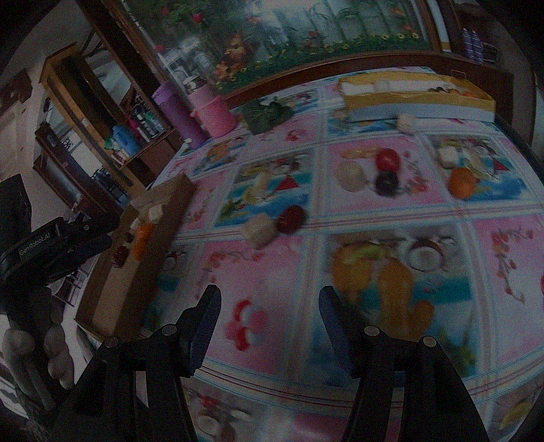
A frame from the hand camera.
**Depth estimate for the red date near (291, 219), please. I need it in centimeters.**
19.2 cm

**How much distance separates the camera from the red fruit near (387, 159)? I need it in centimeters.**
17.6 cm

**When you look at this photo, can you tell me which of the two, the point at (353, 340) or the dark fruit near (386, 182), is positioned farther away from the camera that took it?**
The dark fruit near (386, 182)

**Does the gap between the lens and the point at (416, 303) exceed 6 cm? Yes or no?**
Yes

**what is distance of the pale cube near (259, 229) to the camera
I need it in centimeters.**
19.0 cm

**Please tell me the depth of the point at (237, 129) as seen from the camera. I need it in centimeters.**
47.4 cm

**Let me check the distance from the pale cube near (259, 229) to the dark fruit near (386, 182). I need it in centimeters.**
12.8 cm

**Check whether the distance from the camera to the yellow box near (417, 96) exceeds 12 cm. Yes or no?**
Yes

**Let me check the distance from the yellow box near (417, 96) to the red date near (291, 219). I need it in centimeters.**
27.0 cm

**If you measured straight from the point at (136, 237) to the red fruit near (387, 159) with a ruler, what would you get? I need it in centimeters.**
43.0 cm

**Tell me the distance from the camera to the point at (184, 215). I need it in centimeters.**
31.9 cm

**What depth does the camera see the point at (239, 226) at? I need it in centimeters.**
24.1 cm

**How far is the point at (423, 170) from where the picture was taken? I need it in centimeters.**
17.4 cm

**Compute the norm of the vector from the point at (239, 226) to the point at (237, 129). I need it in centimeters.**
34.7 cm

